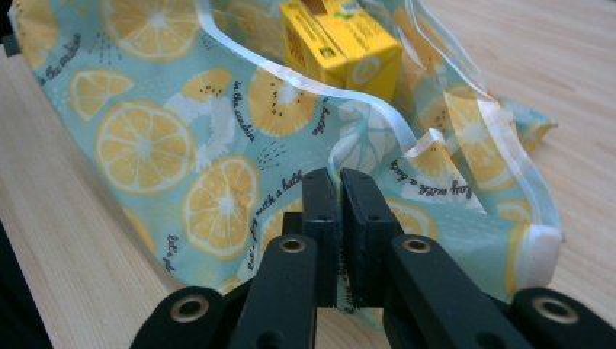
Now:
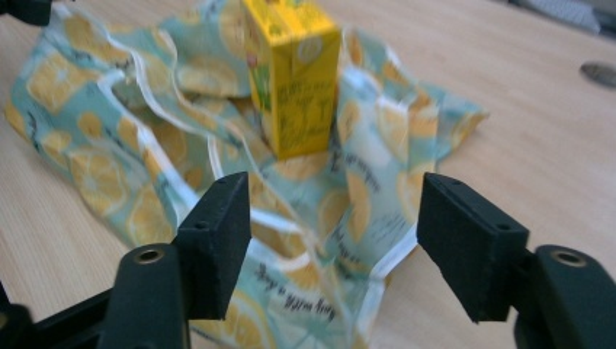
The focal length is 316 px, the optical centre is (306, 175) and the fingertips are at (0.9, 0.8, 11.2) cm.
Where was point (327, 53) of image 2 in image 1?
[386, 70]
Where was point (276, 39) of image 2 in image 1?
[330, 63]
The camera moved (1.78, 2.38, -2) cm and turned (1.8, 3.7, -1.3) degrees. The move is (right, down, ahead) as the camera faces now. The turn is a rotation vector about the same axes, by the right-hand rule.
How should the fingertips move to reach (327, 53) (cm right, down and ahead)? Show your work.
Match in image 1: (386, 70)
Lens distortion: small
With the camera's turn undone = (386, 70) rotated by (-1.8, -3.7, 1.3) degrees = (366, 84)
Disparity in x = 366 - 327 = 39 px
Pixels from centre = 366 - 306 = 60 px
Depth = (focal length * move right - pixels from centre * move ahead) / disparity = (316 * 1.78 - 60 * (-2)) / 39 = (562.48 - (-120)) / 39 = 682.48 / 39 = 17.5 cm
Right of the camera = (x - centre x) * depth / focal length = (327 - 306) * 17.5 / 316 = 1.2 cm
Down from the camera = (y - centre y) * depth / focal length = (53 - 175) * 17.5 / 316 = -6.8 cm
Offset = (right, down, depth) - fingertips = (1.2, -6.8, 17.5) - (0.9, 0.8, 11.2) = (0.3, -7.6, 6.3) cm
Would the fingertips close on that exact spot? no
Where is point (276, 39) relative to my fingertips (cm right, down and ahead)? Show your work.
Match in image 1: (330, 63)
Lens distortion: small
With the camera's turn undone = (330, 63) rotated by (-1.8, -3.7, 1.3) degrees = (312, 75)
Disparity in x = 312 - 276 = 36 px
Pixels from centre = 312 - 306 = 6 px
Depth = (focal length * move right - pixels from centre * move ahead) / disparity = (316 * 1.78 - 6 * (-2)) / 36 = (562.48 - (-12)) / 36 = 574.48 / 36 = 16.0 cm
Right of the camera = (x - centre x) * depth / focal length = (276 - 306) * 16.0 / 316 = -1.5 cm
Down from the camera = (y - centre y) * depth / focal length = (39 - 175) * 16.0 / 316 = -6.9 cm
Offset = (right, down, depth) - fingertips = (-1.5, -6.9, 16.0) - (0.9, 0.8, 11.2) = (-2.4, -7.7, 4.8) cm
Would the fingertips close on that exact spot? no
